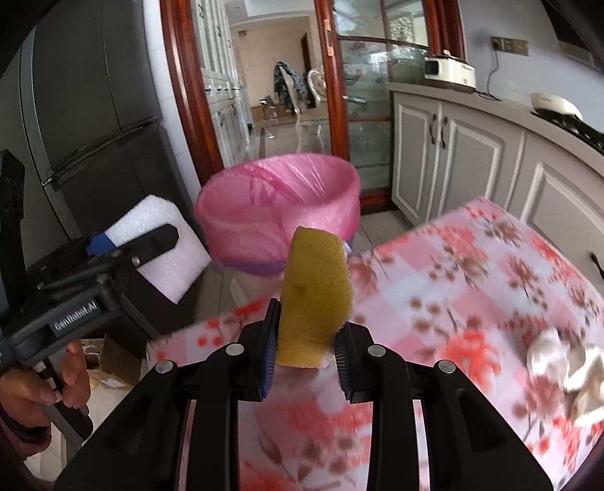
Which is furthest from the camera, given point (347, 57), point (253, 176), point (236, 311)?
point (347, 57)

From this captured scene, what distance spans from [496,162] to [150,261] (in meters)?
0.792

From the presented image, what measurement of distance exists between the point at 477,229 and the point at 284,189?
1.163ft

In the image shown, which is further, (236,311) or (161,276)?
(236,311)

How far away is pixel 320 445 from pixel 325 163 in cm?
39.0

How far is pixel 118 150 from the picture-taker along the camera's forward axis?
523 mm

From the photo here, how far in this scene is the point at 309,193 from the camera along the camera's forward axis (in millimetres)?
436

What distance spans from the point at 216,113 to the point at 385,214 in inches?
53.36

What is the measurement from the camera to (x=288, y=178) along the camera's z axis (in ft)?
1.396

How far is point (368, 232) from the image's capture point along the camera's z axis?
4.223 ft

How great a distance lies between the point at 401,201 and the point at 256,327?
1.265m

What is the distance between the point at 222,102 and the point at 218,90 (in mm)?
132

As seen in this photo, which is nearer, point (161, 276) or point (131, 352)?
point (161, 276)

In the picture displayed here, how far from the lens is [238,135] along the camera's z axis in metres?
2.248

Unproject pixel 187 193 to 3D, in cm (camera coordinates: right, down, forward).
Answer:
(-62.7, -30.4, 112.0)

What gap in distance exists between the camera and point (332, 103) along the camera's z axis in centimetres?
102.6

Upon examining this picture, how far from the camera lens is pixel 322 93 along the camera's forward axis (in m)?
2.826

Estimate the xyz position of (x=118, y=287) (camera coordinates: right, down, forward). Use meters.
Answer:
(-0.092, 0.019, 0.087)

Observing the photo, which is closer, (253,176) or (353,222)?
(353,222)

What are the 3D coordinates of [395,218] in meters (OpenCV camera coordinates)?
(0.559, -0.187, 1.339)

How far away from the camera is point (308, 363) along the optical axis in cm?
10.5

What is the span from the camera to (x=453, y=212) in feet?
1.095

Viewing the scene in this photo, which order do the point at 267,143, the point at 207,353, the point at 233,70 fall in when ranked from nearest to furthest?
the point at 207,353
the point at 233,70
the point at 267,143
